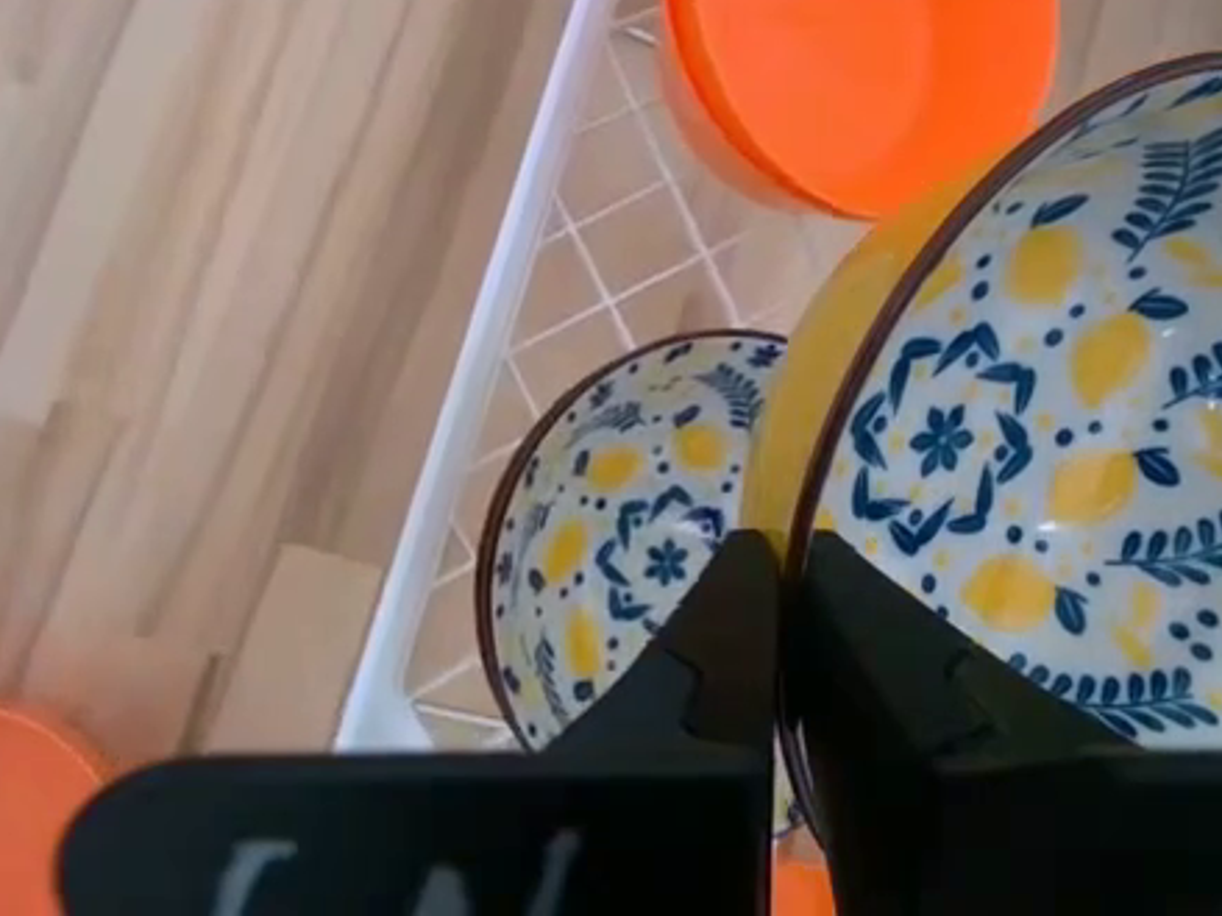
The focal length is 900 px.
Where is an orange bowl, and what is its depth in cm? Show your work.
Pixel: (861, 23)
Edge pixels: (683, 65), (1050, 65)
Size in pixels = 1050 − 683 = 367 px
Real size ≈ 10.6 cm
Distance from the camera = focal length × real size / size in pixels = 900 × 10.6 / 367 = 26.0 cm
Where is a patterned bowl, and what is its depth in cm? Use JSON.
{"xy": [1123, 444], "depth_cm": 16.1}
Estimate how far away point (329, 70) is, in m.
0.38
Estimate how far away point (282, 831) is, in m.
0.03
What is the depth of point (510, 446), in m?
0.40
